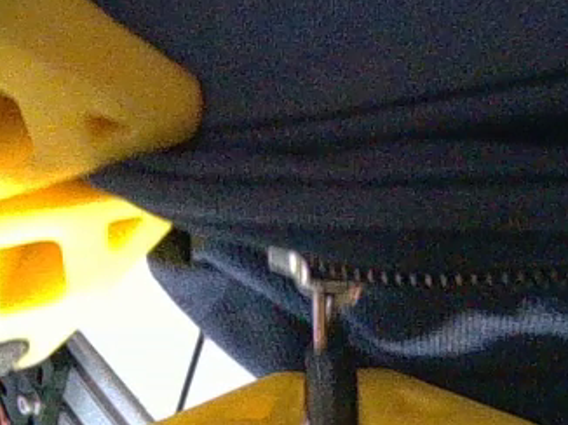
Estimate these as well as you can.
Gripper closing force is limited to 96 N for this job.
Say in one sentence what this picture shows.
A close-up of dark fabric with a metal zipper and its pull, with yellow gripper parts at the left and bottom edges.

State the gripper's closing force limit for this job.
96 N

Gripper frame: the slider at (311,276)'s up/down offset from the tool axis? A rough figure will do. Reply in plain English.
A correction of 19 mm up.

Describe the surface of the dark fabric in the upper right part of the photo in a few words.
wrinkled, with long creases

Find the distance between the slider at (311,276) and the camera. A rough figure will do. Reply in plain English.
Around 87 mm.

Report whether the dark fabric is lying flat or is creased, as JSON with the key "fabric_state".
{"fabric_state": "creased"}

